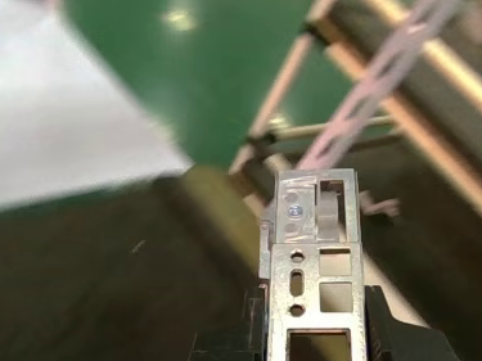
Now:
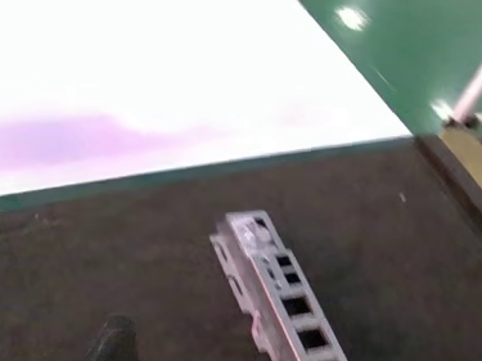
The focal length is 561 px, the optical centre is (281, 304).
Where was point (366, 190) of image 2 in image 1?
[95, 243]
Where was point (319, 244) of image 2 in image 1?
[34, 310]
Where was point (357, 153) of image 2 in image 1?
[87, 202]
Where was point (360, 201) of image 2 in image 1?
[87, 255]
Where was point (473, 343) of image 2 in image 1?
out of view
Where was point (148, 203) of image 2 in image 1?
out of view
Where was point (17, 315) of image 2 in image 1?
out of view
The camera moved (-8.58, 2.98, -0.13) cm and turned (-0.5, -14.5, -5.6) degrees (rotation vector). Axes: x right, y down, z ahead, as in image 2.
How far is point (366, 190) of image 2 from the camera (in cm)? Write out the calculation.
Same point in image 1: (95, 243)
Lens distortion: small
With the camera's turn undone = (95, 243) rotated by (0.5, 14.5, 5.6) degrees = (250, 231)
Disparity in x = 250 − 366 = -116 px
Pixels from centre = 250 − 281 = -31 px
Depth = (focal length × move right − pixels from centre × move ahead) ÷ disparity = (561 × (-8.58) − (-31) × (-0.13)) ÷ (-116) = (-4813.38 − 4.03) ÷ (-116) = -4817.41 ÷ (-116) = 41.5 cm
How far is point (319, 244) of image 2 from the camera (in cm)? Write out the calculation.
Same point in image 1: (34, 310)
Lens distortion: small
With the camera's turn undone = (34, 310) rotated by (0.5, 14.5, 5.6) degrees = (190, 289)
Disparity in x = 190 − 319 = -129 px
Pixels from centre = 190 − 281 = -91 px
Depth = (focal length × move right − pixels from centre × move ahead) ÷ disparity = (561 × (-8.58) − (-91) × (-0.13)) ÷ (-129) = (-4813.38 − 11.83) ÷ (-129) = -4825.21 ÷ (-129) = 37.4 cm
